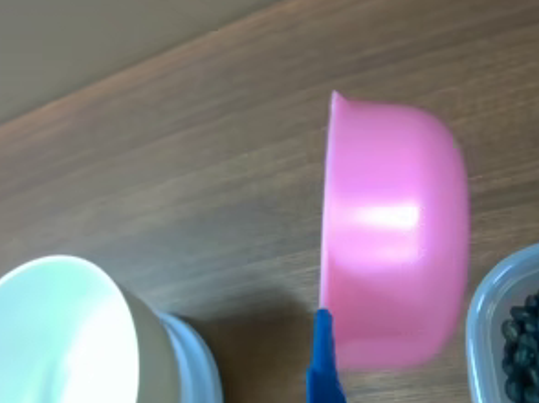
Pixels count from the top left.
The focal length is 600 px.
Tip to tip, the pink scoop seen at <395, 259> measures about six centimetres.
To fit around the pink scoop seen at <395, 259>, the fingers should spread three centimetres.
